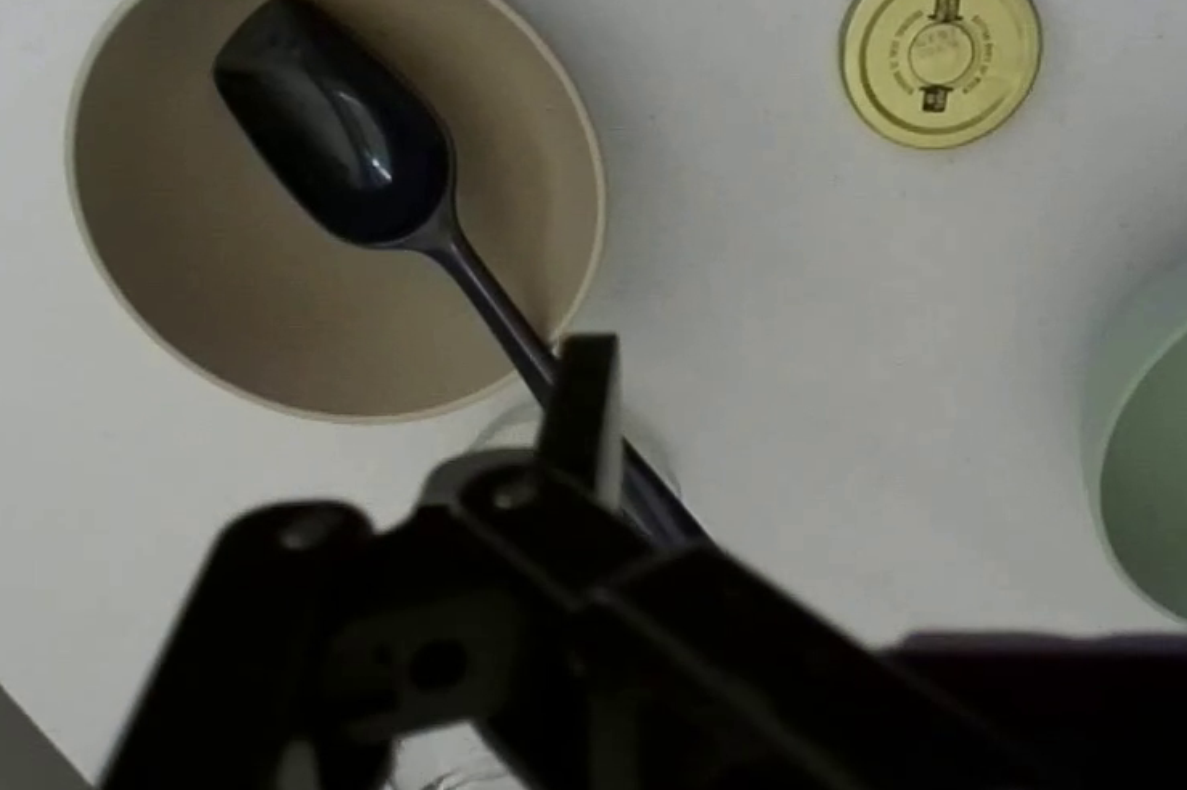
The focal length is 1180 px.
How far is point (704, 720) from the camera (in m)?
0.084
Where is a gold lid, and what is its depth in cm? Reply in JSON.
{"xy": [943, 24], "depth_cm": 38.5}
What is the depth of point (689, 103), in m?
0.401
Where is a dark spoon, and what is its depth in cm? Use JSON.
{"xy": [350, 140], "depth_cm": 35.9}
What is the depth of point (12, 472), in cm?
45.0
